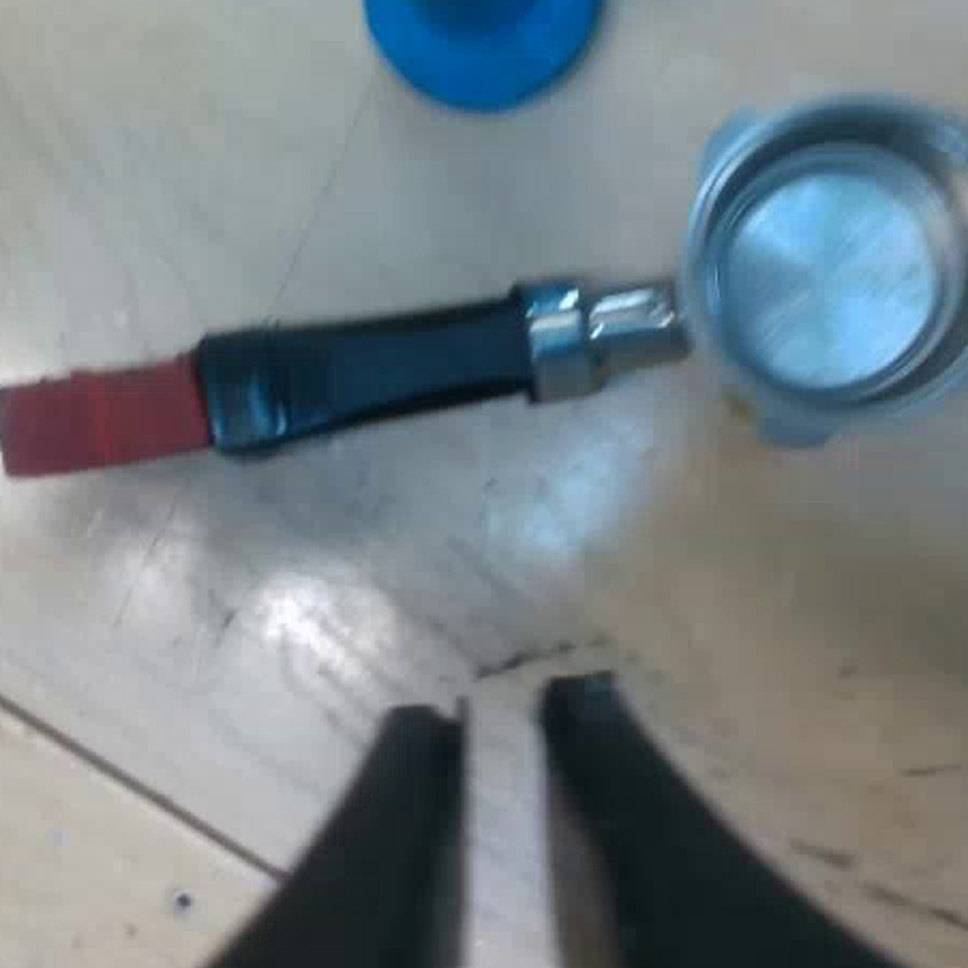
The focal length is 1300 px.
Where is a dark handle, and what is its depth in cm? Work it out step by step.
Location: (279, 384)
Opposite edges: (206, 396), (528, 350)
Apparent size = √((528 - 206)² + (396 - 350)²) = 325 px
True size ≈ 6.8 cm
Depth = focal length · true size / apparent size = 1300 · 6.8 / 325 = 27.2 cm
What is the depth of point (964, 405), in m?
0.277
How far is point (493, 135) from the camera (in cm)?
28.9
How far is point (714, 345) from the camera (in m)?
0.246
